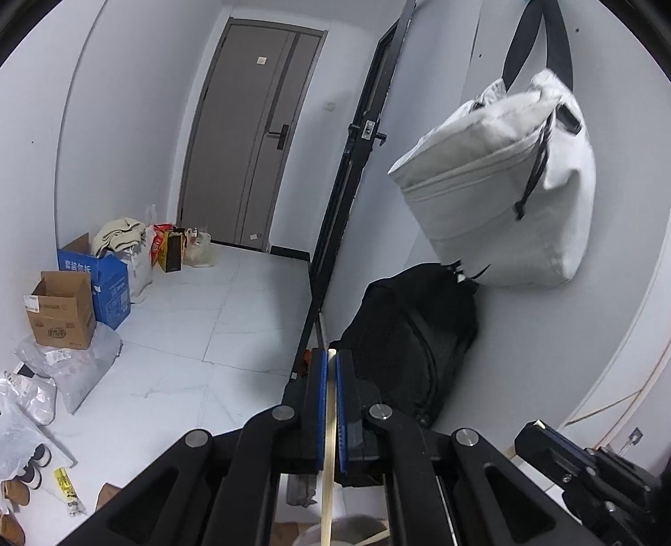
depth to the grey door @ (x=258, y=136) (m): 1.96
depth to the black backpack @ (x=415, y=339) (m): 0.35
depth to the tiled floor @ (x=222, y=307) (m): 1.40
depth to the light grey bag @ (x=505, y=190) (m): 0.20
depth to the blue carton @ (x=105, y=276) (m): 0.84
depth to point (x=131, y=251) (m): 1.02
